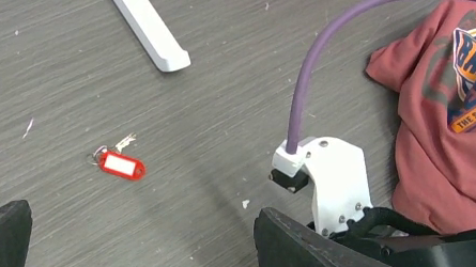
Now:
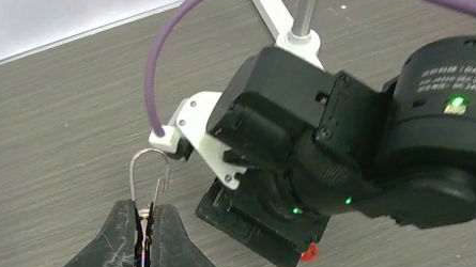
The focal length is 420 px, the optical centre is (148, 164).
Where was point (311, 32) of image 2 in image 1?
out of view
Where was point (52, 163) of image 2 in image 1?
out of view
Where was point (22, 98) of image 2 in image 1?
out of view
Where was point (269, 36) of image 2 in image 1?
out of view
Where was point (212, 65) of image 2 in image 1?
out of view
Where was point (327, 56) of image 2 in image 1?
out of view
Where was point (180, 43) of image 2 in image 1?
out of view
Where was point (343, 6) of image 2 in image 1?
out of view
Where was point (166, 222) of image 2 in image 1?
on the gripper
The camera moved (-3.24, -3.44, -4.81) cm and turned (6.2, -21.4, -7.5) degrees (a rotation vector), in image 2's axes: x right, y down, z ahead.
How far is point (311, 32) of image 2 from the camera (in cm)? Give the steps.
Same point in image 1: out of view, so can't triangulate
Depth by eye ≈ 56.0 cm
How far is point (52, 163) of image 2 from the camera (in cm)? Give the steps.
Same point in image 1: out of view, so can't triangulate
Depth by eye ≈ 56.6 cm
